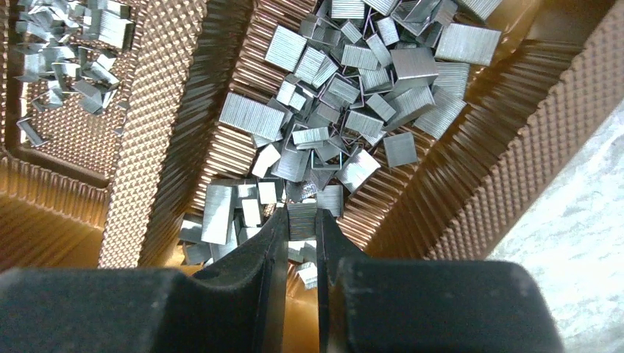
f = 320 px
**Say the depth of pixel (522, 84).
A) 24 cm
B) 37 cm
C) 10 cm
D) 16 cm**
C) 10 cm

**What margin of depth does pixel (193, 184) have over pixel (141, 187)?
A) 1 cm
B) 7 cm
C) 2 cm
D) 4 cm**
D) 4 cm

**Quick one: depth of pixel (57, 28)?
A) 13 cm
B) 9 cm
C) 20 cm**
A) 13 cm

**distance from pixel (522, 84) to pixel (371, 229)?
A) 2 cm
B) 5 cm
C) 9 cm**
C) 9 cm

